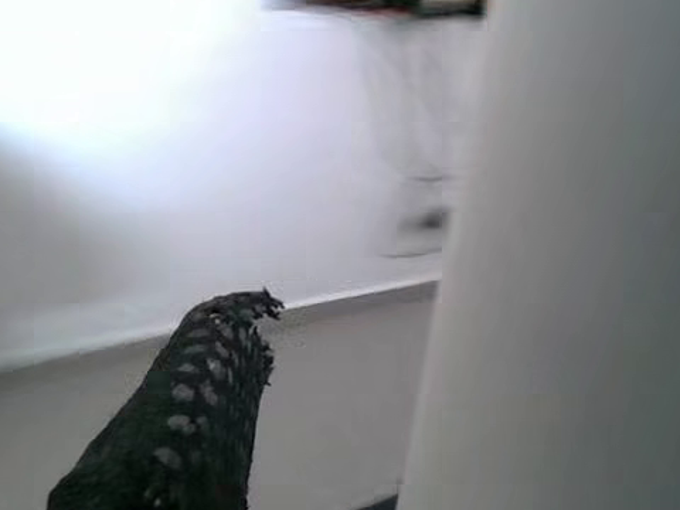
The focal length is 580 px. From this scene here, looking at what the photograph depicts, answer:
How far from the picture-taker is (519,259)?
76 mm

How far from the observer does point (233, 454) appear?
7.1cm

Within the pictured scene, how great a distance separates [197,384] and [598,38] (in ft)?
0.22

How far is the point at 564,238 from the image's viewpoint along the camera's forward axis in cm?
7.0

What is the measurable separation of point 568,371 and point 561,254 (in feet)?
0.05

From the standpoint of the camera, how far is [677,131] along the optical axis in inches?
2.49

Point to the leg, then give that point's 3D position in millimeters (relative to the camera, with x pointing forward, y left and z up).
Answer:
[633,282], at (66, -35, -3)

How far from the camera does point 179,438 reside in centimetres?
6.8

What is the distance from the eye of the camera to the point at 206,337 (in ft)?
0.28

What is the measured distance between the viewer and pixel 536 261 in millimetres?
73

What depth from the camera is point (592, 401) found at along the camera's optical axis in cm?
6.9

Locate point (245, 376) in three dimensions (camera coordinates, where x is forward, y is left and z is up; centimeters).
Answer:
(8.1, 1.3, -1.7)

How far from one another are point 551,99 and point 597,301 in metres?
0.03

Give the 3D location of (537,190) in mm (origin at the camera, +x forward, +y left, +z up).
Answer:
(74, -26, 8)
